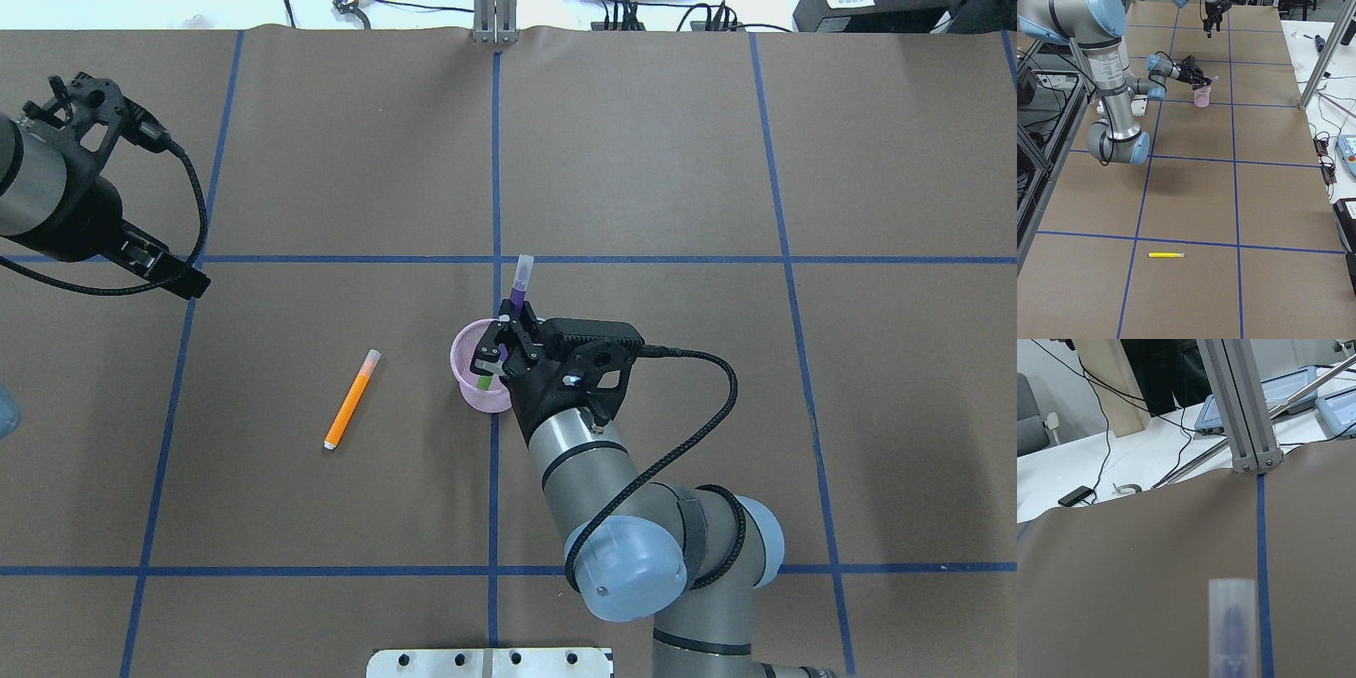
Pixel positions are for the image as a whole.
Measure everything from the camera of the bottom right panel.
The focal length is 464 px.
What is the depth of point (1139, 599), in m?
0.509
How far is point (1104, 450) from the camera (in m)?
1.305
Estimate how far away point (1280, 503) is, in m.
0.571
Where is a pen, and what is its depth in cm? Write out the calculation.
Pixel: (1233, 675)
Endpoints: (1209, 666), (1258, 666)
Span in the image = 1258 - 1209 = 49 px
Actual span ≈ 1.5 cm
Depth = focal length * actual span / span in the image = 464 * 1.5 / 49 = 14.2 cm
